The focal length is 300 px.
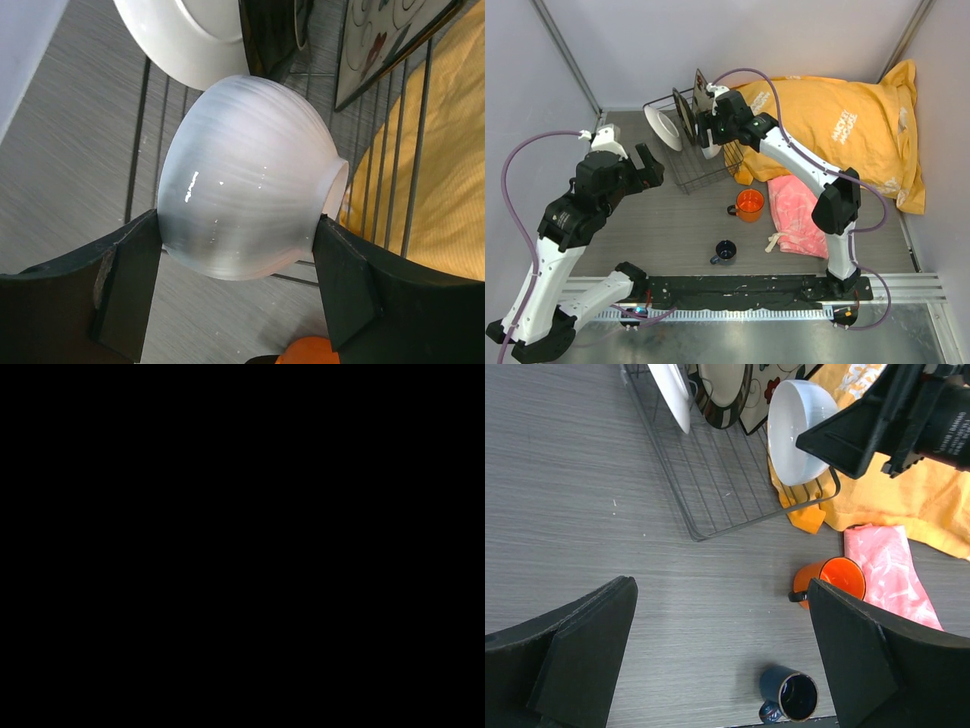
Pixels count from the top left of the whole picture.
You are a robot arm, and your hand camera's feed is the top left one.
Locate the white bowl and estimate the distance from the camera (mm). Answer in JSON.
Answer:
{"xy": [242, 189], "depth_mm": 120}

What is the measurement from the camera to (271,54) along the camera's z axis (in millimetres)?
225

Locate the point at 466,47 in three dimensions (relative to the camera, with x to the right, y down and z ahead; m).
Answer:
(0.216, -0.129, 0.284)

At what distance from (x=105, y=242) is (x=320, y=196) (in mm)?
88

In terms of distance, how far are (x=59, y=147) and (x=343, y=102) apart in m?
0.420

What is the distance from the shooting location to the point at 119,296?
3.62 inches

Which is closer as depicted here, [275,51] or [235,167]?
[235,167]

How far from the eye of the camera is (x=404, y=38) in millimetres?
177

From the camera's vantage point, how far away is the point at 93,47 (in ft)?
1.463

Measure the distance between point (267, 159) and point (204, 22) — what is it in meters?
0.205

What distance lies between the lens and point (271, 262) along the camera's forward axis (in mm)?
134

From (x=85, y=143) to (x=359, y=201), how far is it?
393mm

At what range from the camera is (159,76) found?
0.413 m

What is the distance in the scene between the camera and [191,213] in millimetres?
122

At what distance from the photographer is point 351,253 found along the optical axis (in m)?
0.093

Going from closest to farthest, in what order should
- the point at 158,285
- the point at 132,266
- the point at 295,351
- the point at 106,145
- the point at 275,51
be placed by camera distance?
the point at 132,266, the point at 275,51, the point at 295,351, the point at 158,285, the point at 106,145

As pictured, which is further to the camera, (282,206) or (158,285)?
(158,285)

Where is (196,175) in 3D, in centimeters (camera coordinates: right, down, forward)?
(-1.9, -0.2, 12.1)
